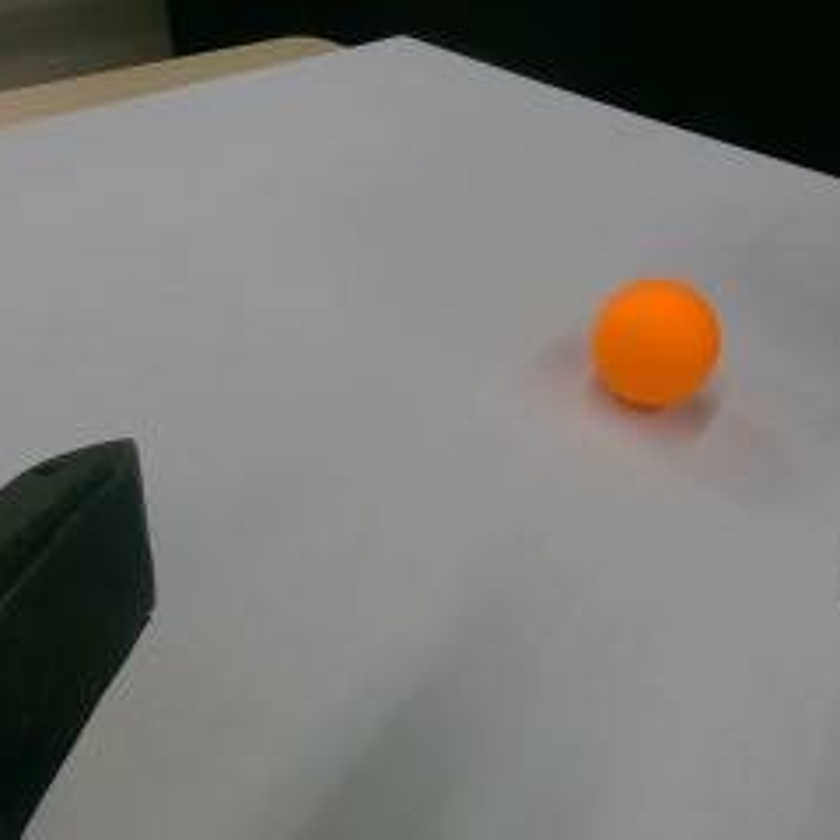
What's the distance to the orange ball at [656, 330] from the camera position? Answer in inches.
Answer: Maybe 9.0 inches.
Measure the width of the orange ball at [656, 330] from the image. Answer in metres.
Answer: That'd be about 0.038 metres.
